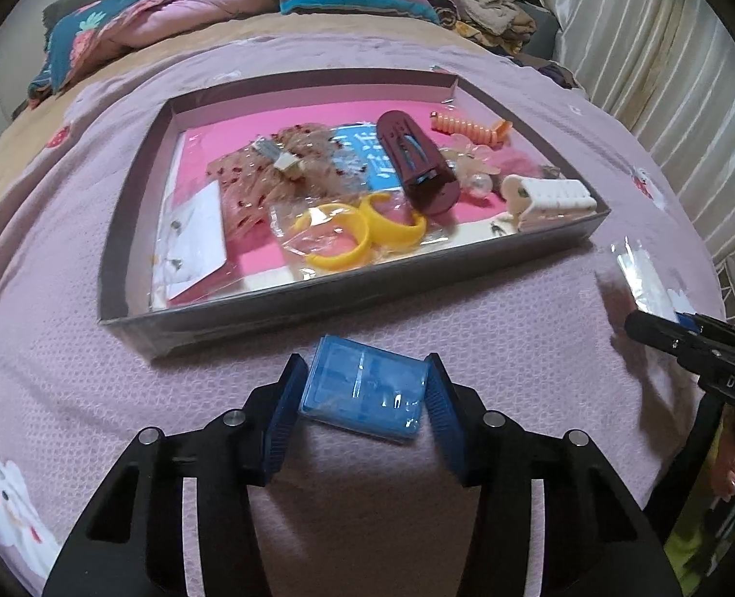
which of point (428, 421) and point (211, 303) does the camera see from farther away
point (428, 421)
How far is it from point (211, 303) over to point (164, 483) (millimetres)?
61
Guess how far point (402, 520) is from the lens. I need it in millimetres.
95
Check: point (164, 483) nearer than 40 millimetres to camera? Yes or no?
no
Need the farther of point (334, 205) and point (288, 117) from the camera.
point (288, 117)
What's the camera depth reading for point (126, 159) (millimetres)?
174
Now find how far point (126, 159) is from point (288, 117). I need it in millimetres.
153
